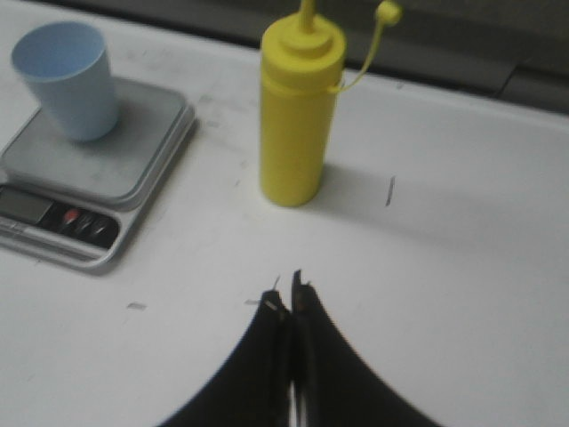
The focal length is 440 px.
camera-to-spot at (124,93) distance:
46 centimetres
estimated depth of the spot at (52,211):
40 centimetres
measured distance the spot at (404,261) to the spot at (52,211):
32 centimetres
d_depth(the spot at (402,92), the spot at (18,275)):
15 centimetres
the spot at (179,164) camera range:
46 centimetres
